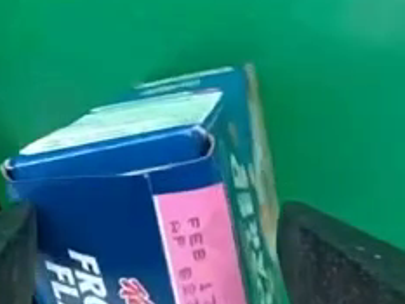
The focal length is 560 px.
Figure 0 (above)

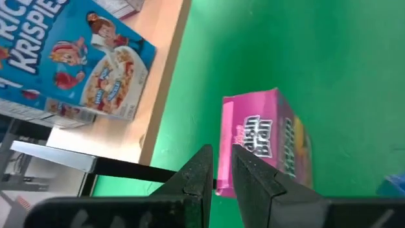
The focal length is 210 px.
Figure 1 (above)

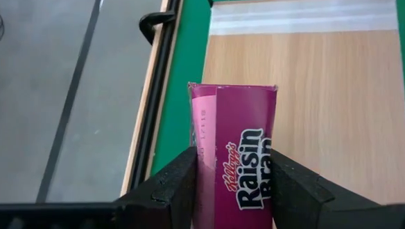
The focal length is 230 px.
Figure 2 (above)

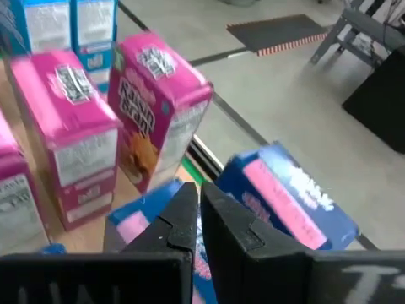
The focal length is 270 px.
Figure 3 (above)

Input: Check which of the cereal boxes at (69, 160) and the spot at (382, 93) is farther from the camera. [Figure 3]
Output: The spot at (382, 93)
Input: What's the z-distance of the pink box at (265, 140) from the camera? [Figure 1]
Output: 0.127 m
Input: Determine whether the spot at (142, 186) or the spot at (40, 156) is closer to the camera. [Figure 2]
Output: The spot at (142, 186)
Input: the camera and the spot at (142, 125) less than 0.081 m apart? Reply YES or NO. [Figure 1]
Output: NO
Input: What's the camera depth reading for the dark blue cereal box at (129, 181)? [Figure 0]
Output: 0.090 m
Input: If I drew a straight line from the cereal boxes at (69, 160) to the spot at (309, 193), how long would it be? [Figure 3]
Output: 0.136 m
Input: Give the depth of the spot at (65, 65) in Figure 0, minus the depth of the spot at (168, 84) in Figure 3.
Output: 0.030 m
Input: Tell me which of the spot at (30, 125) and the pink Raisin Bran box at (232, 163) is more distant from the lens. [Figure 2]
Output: The spot at (30, 125)
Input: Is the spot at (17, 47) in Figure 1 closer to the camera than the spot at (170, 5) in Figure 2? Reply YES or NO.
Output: YES
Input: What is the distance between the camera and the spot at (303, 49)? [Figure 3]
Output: 2.839 m
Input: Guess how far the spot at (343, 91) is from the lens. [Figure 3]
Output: 2.573 m
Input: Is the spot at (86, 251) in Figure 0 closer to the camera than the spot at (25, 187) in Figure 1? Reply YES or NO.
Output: YES
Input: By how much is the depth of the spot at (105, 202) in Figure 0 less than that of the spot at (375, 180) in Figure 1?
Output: 0.092 m
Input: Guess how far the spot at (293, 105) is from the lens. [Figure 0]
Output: 0.209 m
